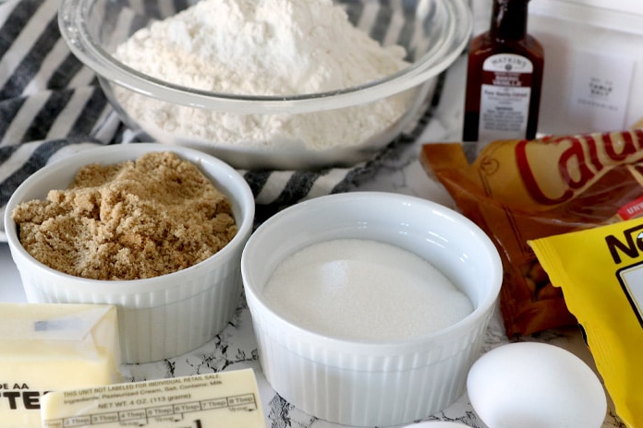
Find the difference in distance from the camera, the bowl of flour at x=268, y=42 versus the ramekin of brown sugar at x=146, y=295. Answer in cm. Number only. -> 10.0
Which one is more in the foreground, the spot at x=493, y=381 or the spot at x=207, y=131? -> spot at x=493, y=381
How far is the spot at x=54, y=55 beyond the ramekin of white sugar at x=370, y=304 as seen from the camera (cm)? Number only. -> 17.7
Length of the straight line joining the ramekin of white sugar at x=370, y=304 and the bowl of flour at x=268, y=42 (cm)? Number only. -> 16.1
Distance of the caramel bits bag at x=613, y=182 from the lens (cm)? Number only. -> 74.4
